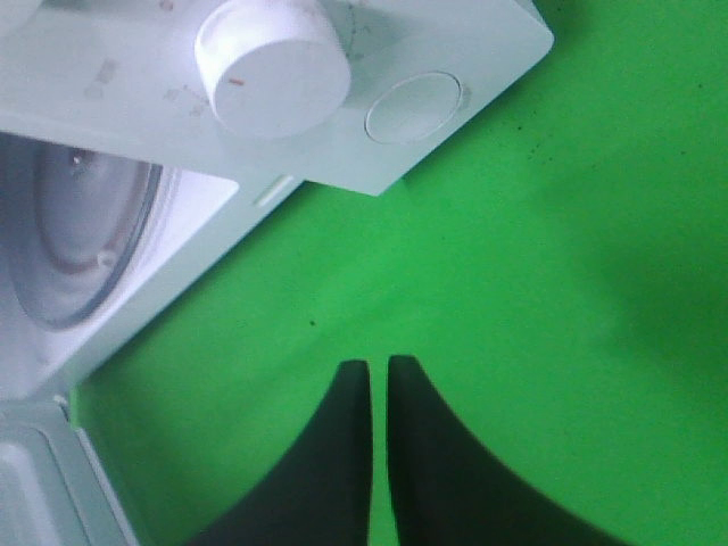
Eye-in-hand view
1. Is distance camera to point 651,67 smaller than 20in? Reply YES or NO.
YES
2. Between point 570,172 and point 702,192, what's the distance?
1.6in
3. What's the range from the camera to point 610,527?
6.9in
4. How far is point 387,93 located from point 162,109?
2.5in
